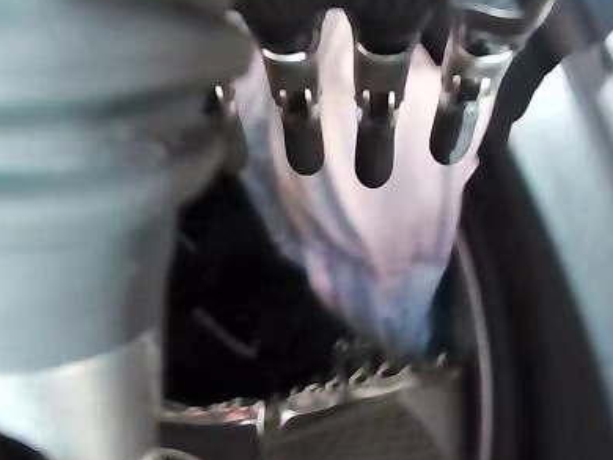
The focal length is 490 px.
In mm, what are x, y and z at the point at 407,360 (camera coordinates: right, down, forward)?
(67, 85, 315)

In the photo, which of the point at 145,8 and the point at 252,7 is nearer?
the point at 145,8

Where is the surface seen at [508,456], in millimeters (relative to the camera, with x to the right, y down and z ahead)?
(95, 106, 220)

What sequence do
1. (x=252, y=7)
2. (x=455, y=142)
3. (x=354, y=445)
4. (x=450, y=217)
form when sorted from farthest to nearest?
(x=354, y=445) > (x=450, y=217) > (x=455, y=142) > (x=252, y=7)

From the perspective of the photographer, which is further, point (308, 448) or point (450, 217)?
point (308, 448)

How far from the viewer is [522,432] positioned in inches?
8.71

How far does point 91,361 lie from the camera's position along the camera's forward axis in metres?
0.067

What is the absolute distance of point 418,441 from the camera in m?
0.311

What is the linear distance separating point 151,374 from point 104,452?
13mm

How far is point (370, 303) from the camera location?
10.99 inches

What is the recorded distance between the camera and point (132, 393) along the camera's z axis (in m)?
0.071

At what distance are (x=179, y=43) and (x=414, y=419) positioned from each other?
306 millimetres

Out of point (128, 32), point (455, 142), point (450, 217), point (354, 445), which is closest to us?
point (128, 32)

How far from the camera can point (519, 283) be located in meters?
0.235

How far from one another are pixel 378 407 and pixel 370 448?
3.0 centimetres

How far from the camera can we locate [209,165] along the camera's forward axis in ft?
0.225

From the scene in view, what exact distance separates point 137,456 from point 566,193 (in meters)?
0.208

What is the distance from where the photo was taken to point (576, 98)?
22.6 centimetres

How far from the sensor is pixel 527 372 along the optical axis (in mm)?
228

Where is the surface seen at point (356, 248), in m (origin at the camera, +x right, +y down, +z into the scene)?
(0.026, 0.010, 0.259)

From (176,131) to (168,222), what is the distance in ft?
0.039

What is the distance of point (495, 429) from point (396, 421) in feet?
0.344
